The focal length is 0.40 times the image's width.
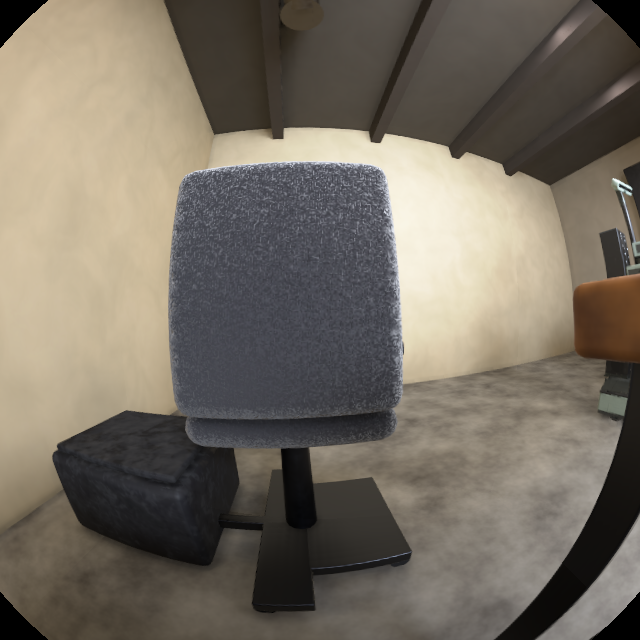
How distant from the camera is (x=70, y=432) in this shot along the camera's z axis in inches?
26.93

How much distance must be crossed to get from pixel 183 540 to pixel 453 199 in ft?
13.000

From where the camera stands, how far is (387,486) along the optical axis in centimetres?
89.3

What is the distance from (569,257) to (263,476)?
5786 millimetres

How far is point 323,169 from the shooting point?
1.327 ft

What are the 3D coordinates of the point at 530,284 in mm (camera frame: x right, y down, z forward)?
(3264, -550, 2946)

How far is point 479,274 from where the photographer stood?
2.850 metres

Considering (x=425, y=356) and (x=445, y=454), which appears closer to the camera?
(x=445, y=454)

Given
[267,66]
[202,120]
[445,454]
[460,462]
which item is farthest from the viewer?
[202,120]

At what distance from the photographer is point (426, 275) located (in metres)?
2.776

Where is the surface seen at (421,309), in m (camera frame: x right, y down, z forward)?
(1.170, -0.121, 2.757)

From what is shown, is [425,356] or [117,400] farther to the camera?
[425,356]

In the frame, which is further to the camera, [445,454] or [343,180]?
[445,454]

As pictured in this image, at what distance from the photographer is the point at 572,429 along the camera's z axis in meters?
0.874

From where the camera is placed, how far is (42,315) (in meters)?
0.608

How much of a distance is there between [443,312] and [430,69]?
286.9cm

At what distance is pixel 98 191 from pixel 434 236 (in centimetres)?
328.6

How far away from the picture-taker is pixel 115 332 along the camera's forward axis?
117.4 cm

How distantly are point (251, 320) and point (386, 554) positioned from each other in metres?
0.678

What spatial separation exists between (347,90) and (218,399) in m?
3.242

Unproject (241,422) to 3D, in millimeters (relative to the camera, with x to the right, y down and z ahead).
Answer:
(-146, 191, 429)

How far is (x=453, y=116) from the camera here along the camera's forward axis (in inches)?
87.58

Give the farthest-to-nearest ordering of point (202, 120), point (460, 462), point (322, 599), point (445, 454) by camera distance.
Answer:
1. point (202, 120)
2. point (445, 454)
3. point (460, 462)
4. point (322, 599)
